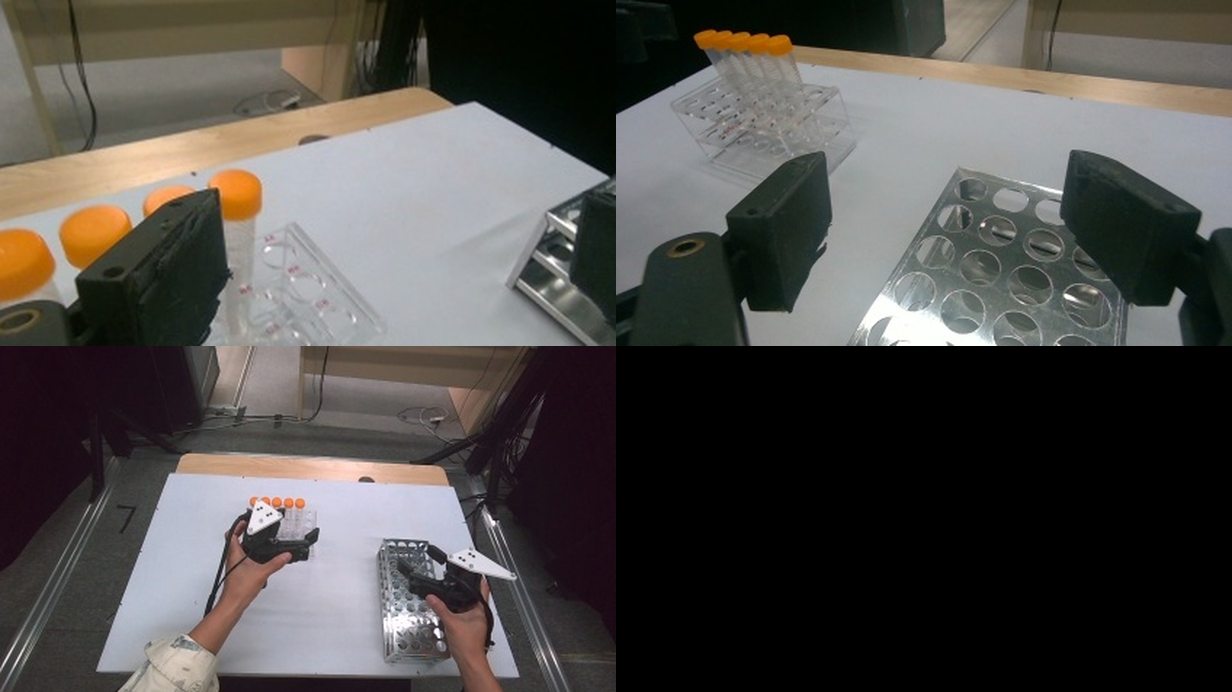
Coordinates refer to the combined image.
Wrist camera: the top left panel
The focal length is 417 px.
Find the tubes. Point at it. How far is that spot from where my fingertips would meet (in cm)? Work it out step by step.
Where the fingertips would meet: pixel (390, 232), depth ≈ 11.4 cm
Tubes: pixel (236, 192), depth ≈ 16.1 cm
Forward = object depth − fingertip depth = 16.1 − 11.4 = 4.7 cm
Right of the fingertips ≈ -5.6 cm
Down from the fingertips ≈ -1.2 cm
Total distance = √(forward² + right² + down²) = √(4.7² + (-5.6)² + (-1.2)²) = 7.4 cm
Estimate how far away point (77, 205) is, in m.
0.31
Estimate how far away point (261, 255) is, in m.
0.20
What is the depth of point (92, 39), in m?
1.24
